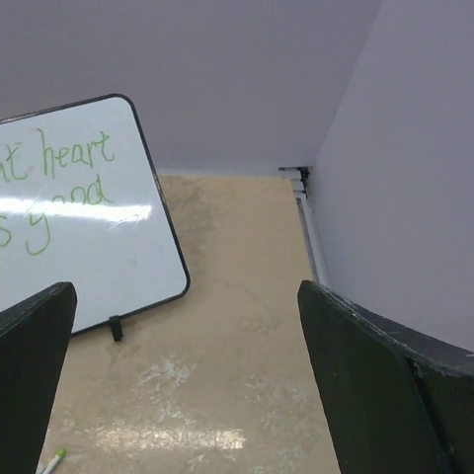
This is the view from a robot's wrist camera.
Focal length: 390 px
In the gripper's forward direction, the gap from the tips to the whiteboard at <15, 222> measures 260 millimetres.
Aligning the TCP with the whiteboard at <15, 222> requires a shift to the left.
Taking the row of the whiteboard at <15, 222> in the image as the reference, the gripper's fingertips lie below it.
